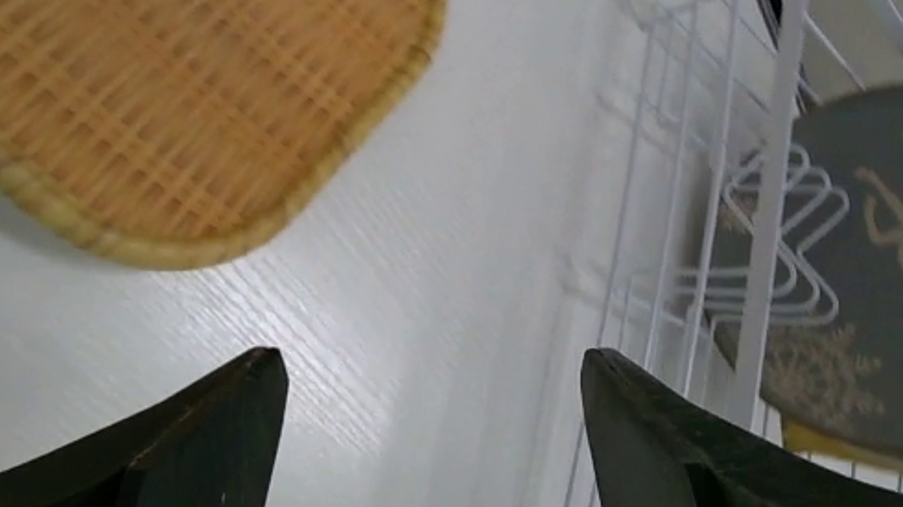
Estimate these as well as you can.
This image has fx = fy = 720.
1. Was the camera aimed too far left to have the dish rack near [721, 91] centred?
yes
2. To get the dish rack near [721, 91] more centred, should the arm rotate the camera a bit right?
yes
